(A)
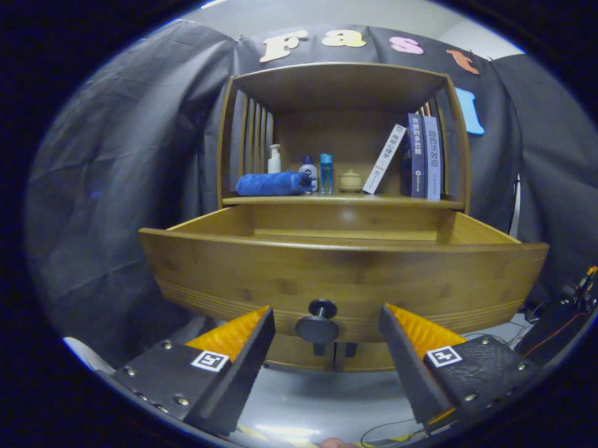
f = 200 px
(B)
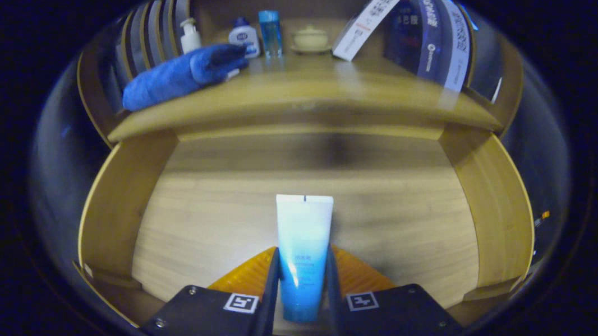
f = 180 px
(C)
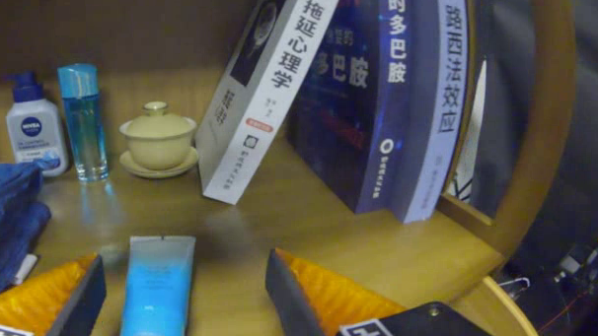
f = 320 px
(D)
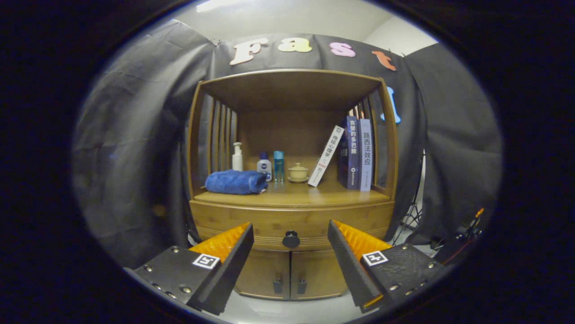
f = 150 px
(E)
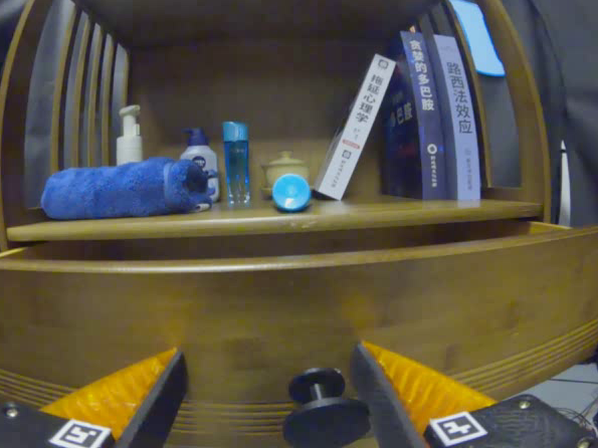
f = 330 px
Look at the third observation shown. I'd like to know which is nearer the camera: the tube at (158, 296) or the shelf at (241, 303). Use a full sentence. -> Depth-wise, of the tube at (158, 296) and the shelf at (241, 303), the nearer is the tube.
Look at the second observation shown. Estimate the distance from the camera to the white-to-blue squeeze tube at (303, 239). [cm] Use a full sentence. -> Seen from the camera, the white-to-blue squeeze tube at (303, 239) lies at a depth of 12 centimetres.
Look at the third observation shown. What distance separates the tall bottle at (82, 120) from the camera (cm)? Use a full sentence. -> The distance from the camera to the tall bottle at (82, 120) comes out to 26 centimetres.
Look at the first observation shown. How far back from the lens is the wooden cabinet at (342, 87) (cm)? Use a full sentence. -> The picture puts the wooden cabinet at (342, 87) at a depth of 46 centimetres.
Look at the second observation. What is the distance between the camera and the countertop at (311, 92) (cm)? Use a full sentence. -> The z-distance from the camera to the countertop at (311, 92) is 15 centimetres.
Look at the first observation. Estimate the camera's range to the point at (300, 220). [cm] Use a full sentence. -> The picture puts the point at (300, 220) at a depth of 52 centimetres.
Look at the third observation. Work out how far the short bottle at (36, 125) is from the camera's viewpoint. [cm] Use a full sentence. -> Looking through the camera, the short bottle at (36, 125) is about 25 centimetres away.
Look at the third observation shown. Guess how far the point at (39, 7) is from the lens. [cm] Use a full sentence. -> From where the picture was taken, the point at (39, 7) is about 24 centimetres away.
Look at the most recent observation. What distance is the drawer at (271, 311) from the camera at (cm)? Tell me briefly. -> The depth of the drawer at (271, 311) is 14 centimetres.
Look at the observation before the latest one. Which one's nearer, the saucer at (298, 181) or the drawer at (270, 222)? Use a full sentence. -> In the depth comparison of the saucer at (298, 181) and the drawer at (270, 222), the closer one is the drawer.
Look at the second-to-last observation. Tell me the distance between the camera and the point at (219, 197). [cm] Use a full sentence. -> The point at (219, 197) has a depth from the camera of 35 centimetres.
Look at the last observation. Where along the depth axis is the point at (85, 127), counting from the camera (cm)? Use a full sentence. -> The point at (85, 127) appears at a camera distance of 37 centimetres.
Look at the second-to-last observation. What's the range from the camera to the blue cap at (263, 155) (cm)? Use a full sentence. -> By my estimate, the blue cap at (263, 155) is 61 centimetres from the camera.
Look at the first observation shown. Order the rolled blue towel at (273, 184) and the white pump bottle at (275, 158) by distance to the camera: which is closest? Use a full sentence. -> Between the white pump bottle at (275, 158) and the rolled blue towel at (273, 184), the nearer to the camera turns out to be the rolled blue towel.
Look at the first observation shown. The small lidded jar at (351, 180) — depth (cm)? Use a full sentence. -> In camera coordinates, the small lidded jar at (351, 180) has a depth of 60 centimetres.
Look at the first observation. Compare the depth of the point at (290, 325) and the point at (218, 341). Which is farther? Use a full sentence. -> Comparing the point at (218, 341) and the point at (290, 325), the more distant object is the point at (290, 325).
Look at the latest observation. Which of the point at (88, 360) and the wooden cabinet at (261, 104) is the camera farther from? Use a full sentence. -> Of the two, the point at (88, 360) and the wooden cabinet at (261, 104), the farther is the wooden cabinet at (261, 104).
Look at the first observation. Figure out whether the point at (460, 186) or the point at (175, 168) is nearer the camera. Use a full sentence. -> Of the point at (175, 168) and the point at (460, 186), the lower depth value goes to the point at (460, 186).
